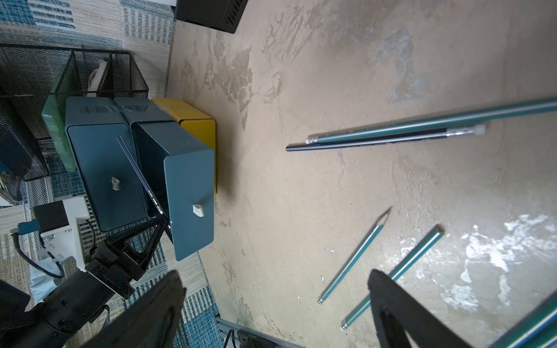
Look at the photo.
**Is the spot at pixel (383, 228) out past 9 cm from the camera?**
Yes

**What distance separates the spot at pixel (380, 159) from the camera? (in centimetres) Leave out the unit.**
19

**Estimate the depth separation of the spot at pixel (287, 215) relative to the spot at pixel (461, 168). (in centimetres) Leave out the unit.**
16

